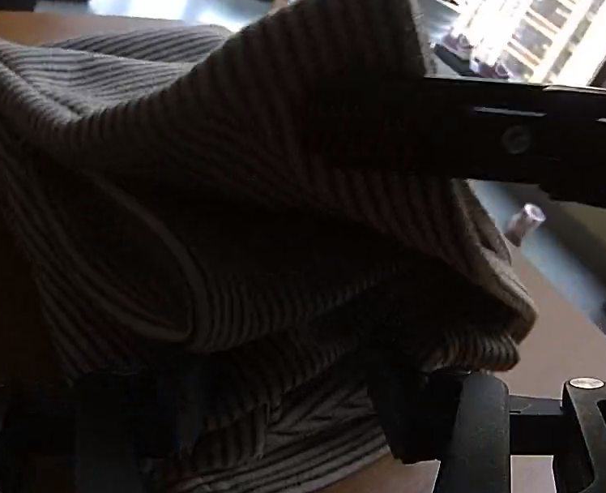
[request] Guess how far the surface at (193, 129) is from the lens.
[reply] 11 cm
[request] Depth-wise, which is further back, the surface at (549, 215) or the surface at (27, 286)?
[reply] The surface at (549, 215)
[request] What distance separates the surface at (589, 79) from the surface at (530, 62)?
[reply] 23 cm
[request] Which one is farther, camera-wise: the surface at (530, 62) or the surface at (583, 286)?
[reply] The surface at (530, 62)
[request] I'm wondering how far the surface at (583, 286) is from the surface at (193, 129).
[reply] 178 cm
